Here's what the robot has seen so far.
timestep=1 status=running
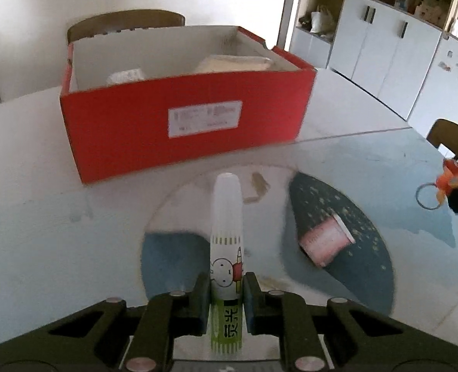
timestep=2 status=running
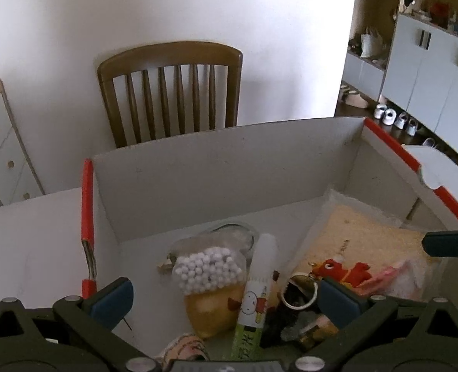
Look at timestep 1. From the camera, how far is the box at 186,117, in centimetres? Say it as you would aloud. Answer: Twenty-nine centimetres
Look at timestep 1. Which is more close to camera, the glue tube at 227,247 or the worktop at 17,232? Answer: The glue tube
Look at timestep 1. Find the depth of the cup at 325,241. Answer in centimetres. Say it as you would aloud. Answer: Twenty-four centimetres
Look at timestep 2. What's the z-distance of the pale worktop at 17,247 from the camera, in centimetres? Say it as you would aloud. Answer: Twenty-six centimetres
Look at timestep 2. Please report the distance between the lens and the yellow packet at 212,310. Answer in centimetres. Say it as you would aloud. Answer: Eighteen centimetres
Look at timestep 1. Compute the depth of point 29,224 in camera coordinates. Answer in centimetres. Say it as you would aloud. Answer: Twenty-four centimetres
